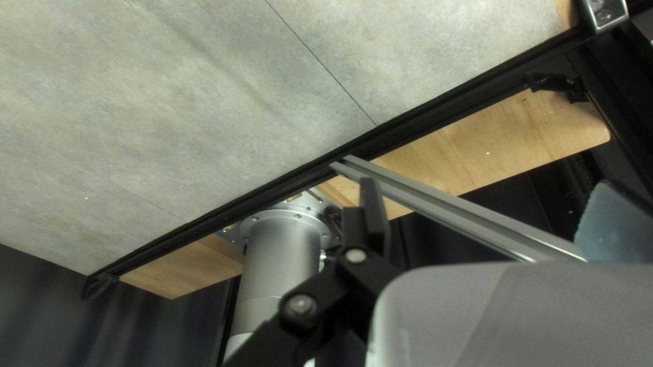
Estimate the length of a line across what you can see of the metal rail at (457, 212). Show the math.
Physical size ≈ 2.2 cm
Opposite edges: (452, 228), (463, 199)
Apparent size = √((463 − 452)² + (228 − 199)²) = 31 px
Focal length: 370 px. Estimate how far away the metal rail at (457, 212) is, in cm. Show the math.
Distance from the camera = focal length × physical size ÷ apparent size = 370 × 2.2 ÷ 31 = 26.3 cm
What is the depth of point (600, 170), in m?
0.47
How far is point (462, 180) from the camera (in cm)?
40.3
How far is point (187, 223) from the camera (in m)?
0.51
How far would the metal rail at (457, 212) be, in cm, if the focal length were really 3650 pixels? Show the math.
Distance from the camera = focal length × physical size ÷ apparent size = 3650 × 2.2 ÷ 31 = 259.0 cm
